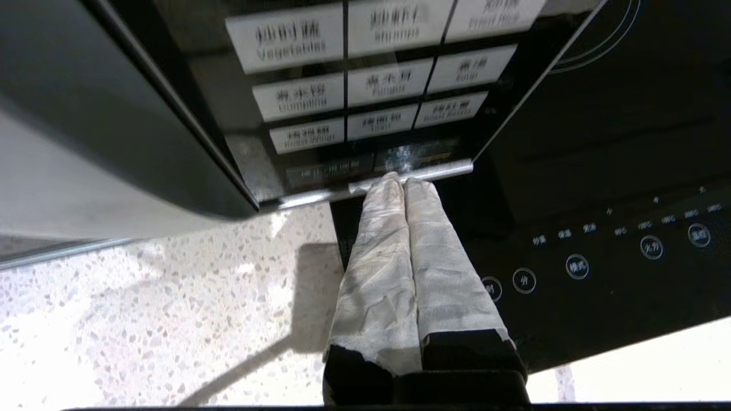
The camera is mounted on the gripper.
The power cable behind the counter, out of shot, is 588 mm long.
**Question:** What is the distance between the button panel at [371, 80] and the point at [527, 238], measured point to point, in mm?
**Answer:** 144 mm

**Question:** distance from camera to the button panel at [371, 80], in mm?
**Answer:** 94 mm

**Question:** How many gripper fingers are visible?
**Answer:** Two fingers

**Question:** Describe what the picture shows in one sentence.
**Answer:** A gripper with pale, wrapped-looking fingers is over a speckled counter, next to a dark appliance panel of labelled food settings and a glossy surface with round touch controls.

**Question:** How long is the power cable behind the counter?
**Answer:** 588 mm

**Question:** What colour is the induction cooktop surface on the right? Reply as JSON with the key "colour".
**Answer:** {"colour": "black"}

